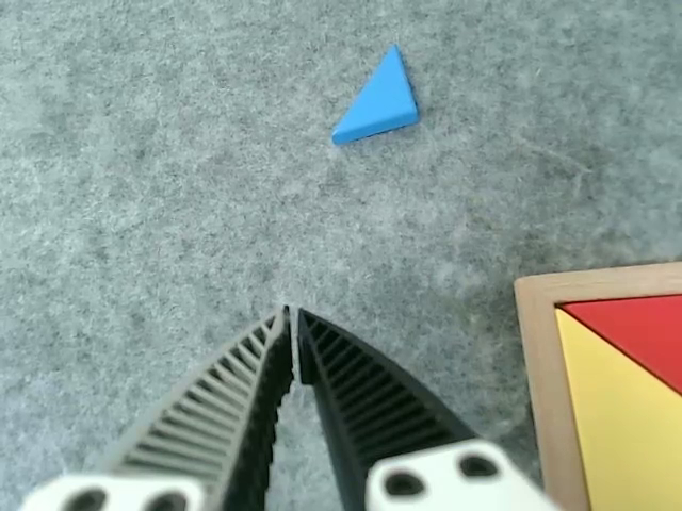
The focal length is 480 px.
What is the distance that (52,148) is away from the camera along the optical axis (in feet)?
0.688

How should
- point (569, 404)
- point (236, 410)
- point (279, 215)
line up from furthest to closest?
point (279, 215) > point (569, 404) > point (236, 410)

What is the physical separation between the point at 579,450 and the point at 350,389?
3.39 inches

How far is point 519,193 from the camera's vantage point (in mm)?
166

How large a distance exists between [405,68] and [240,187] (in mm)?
79

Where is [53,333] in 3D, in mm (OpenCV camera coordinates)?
(-112, 30, 189)

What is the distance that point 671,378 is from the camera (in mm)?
139

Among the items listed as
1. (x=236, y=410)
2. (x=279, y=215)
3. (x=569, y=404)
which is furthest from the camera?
(x=279, y=215)

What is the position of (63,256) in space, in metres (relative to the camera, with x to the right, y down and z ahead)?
(-0.112, -0.001, 0.196)

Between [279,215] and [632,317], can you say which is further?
[279,215]

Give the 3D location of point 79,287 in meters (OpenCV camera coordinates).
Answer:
(-0.103, 0.012, 0.192)

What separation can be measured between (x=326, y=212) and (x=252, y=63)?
74mm

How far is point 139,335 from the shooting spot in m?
0.182

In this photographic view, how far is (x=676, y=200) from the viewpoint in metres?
0.156

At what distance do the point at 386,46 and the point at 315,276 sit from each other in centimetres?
9.5

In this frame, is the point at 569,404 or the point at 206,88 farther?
the point at 206,88

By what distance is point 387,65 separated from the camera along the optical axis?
0.186 meters

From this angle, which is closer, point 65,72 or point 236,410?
point 236,410

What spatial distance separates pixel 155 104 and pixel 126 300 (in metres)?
0.084

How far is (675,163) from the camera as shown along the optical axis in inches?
6.23

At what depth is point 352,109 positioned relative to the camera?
0.604 feet

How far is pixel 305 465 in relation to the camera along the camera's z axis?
0.162 meters

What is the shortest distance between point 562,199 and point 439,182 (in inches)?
1.62
